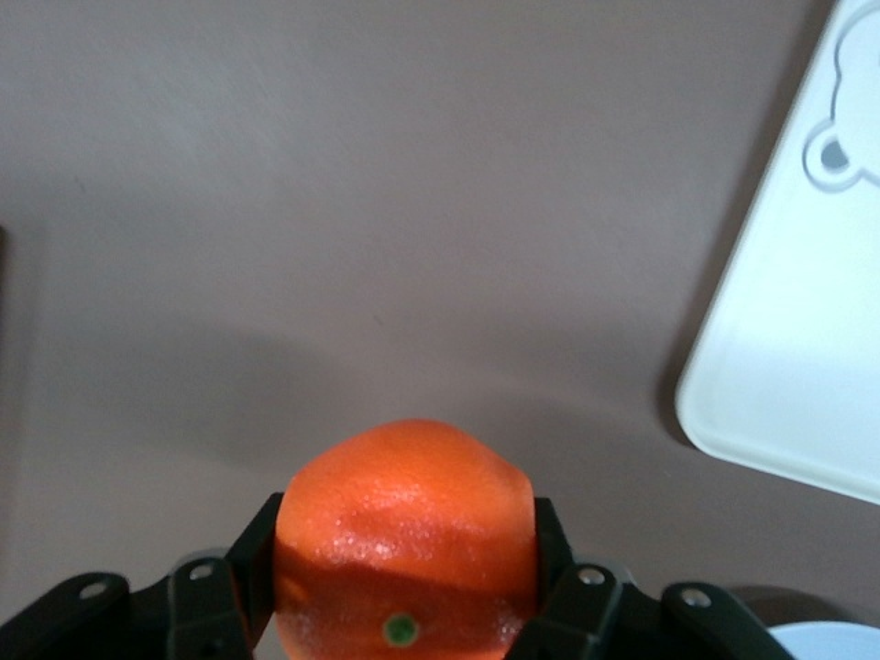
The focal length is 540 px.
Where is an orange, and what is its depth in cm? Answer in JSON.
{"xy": [407, 546], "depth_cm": 12.2}
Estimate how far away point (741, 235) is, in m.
0.283
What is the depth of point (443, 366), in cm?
29.4
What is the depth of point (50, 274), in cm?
27.7
